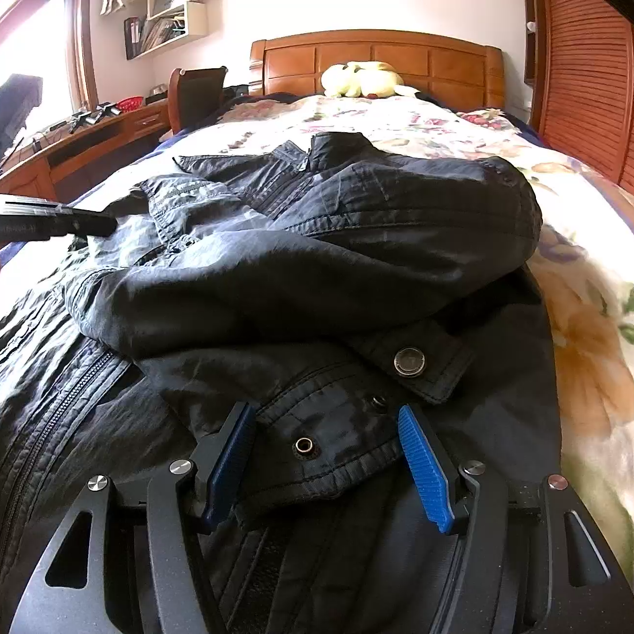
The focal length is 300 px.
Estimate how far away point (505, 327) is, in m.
0.141
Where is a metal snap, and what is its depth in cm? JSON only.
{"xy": [408, 362], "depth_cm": 12.0}
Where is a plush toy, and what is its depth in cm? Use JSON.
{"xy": [371, 80], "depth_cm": 99.8}
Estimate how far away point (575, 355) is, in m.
0.143
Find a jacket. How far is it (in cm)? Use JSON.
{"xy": [279, 280], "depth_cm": 11.9}
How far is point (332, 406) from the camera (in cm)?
11.0
